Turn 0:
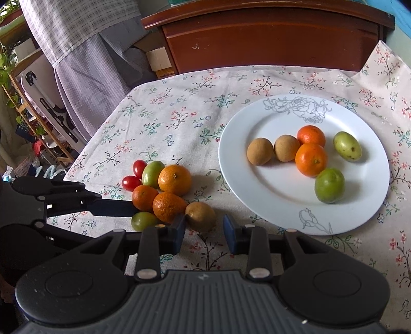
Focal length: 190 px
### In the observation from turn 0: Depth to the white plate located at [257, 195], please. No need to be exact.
17 centimeters

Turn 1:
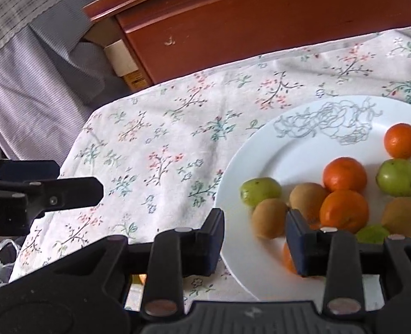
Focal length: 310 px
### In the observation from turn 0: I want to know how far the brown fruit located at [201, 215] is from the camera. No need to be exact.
14 centimeters

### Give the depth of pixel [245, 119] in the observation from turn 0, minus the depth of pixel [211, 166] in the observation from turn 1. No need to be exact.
-7 centimeters

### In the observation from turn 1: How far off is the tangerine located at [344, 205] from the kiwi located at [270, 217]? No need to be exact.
5 centimeters

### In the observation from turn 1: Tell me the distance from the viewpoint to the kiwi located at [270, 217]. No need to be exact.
21 centimeters

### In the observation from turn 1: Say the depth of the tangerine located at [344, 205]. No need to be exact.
18 centimeters

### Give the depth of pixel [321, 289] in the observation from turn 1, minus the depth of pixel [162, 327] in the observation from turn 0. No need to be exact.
14 centimeters

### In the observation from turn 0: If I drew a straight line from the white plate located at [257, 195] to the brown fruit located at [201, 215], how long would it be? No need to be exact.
6 centimeters

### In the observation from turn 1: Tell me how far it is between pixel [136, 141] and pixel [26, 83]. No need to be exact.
36 centimeters

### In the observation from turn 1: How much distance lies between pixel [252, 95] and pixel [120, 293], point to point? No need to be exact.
30 centimeters

